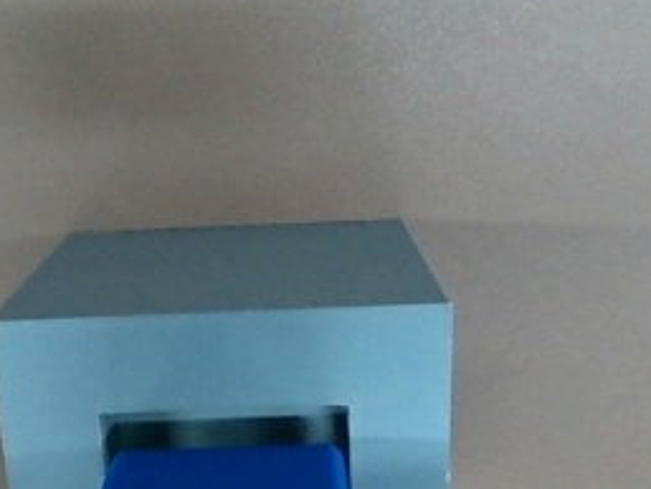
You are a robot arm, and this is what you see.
depth order the surface at [386, 447] vs the surface at [474, 54] - farther = the surface at [474, 54]
viewer distance to the surface at [49, 165] = 25.9 cm
the surface at [386, 97] range from camera = 26.0 cm
Euclidean distance the surface at [191, 117] to the surface at [386, 97] = 5.1 cm
the surface at [191, 117] range from camera = 25.9 cm
the surface at [100, 176] z distance from camera = 26.1 cm
the surface at [510, 480] observed depth = 28.5 cm
